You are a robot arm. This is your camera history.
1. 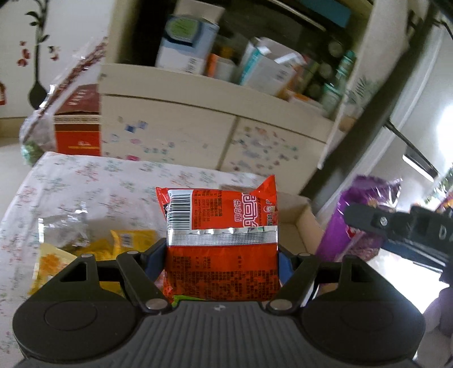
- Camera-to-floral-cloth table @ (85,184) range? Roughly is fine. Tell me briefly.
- 34 cm or so.
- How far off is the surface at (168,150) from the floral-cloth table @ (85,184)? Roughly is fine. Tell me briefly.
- roughly 18 cm
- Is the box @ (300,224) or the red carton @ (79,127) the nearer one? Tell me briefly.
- That's the box.
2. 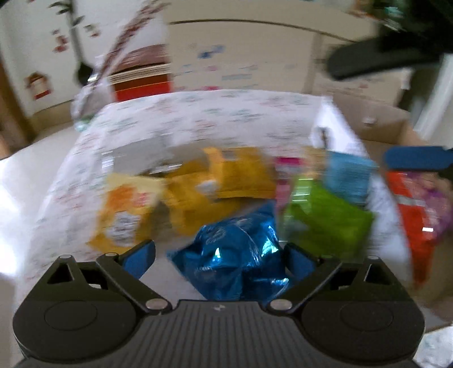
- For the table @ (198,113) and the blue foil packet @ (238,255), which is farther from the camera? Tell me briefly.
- The table lies farther out.
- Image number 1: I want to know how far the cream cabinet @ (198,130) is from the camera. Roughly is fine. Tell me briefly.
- About 40 cm.
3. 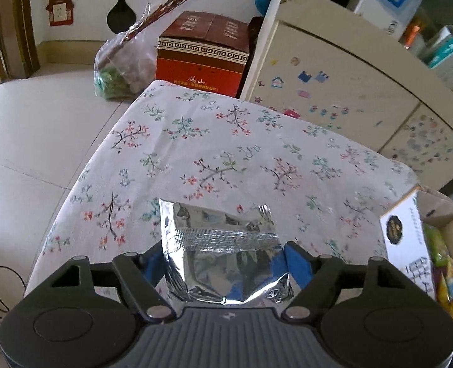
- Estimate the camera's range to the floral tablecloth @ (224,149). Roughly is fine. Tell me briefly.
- Close to 29 cm.
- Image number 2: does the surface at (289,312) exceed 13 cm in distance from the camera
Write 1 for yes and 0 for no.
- 0
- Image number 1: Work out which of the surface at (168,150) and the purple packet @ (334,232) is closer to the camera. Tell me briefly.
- Pretty sure it's the purple packet @ (334,232).
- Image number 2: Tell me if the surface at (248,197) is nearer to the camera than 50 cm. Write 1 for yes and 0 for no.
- 1
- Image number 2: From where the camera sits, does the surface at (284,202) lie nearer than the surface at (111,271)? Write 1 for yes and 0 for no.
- 0
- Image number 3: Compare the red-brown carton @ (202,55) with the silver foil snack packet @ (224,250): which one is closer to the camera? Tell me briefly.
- The silver foil snack packet is the nearer one.
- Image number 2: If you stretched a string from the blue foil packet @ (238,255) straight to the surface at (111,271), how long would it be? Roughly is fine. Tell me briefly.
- Around 7 cm, point to point.
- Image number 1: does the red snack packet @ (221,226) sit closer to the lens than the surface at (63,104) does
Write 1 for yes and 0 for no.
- 1
